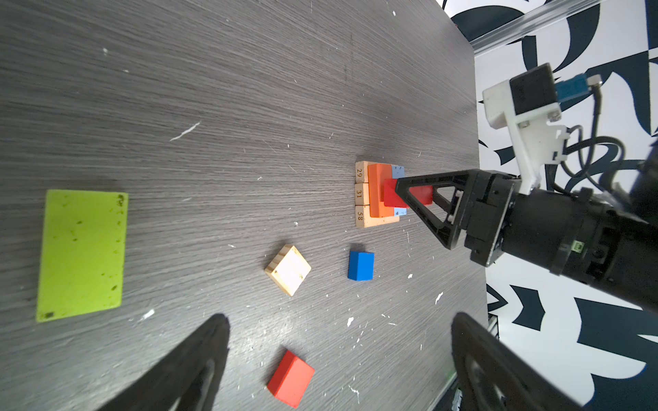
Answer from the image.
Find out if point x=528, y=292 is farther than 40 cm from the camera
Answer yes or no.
yes
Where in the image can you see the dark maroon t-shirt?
This image doesn't seem to have a dark maroon t-shirt in it.
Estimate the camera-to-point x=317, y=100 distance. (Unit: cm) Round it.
Point x=317, y=100 has a depth from the camera of 25 cm.
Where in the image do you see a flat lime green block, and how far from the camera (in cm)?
x=81, y=254, 12 cm
